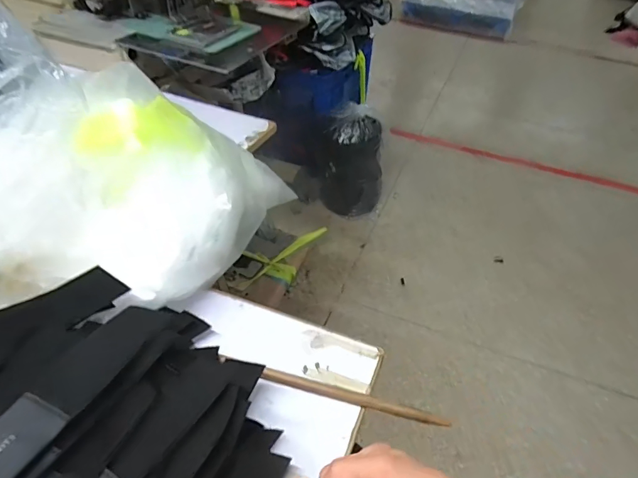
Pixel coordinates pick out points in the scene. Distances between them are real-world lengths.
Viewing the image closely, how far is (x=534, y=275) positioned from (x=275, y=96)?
1205mm

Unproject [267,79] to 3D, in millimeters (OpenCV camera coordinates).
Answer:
(-124, -391, 1062)

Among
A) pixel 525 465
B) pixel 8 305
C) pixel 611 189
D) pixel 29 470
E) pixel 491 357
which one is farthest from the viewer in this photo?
pixel 611 189

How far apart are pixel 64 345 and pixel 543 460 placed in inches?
46.96

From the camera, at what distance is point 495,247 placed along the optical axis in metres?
1.645

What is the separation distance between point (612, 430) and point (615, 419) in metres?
0.031

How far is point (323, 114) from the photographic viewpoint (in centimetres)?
165.1

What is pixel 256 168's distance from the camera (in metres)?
0.683

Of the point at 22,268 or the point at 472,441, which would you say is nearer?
the point at 22,268

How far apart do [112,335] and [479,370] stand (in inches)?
47.21

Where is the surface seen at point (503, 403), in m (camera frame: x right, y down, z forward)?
(0.537, 0.478, 1.200)

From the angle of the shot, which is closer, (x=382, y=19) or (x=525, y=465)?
(x=525, y=465)

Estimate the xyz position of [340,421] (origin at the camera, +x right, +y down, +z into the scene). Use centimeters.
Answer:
(2.2, 18.4, 43.1)

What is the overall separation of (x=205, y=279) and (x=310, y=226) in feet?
4.140

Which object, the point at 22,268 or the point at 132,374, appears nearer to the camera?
the point at 132,374

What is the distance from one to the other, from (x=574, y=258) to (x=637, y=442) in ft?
2.178

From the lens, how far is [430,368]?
4.328 feet

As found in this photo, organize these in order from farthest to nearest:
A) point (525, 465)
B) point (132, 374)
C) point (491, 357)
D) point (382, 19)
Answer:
point (382, 19), point (491, 357), point (525, 465), point (132, 374)

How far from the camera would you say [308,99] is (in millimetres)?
1638

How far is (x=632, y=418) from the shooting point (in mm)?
1150

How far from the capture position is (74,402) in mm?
327

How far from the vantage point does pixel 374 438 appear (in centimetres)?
116.1

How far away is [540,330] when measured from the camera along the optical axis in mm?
1414
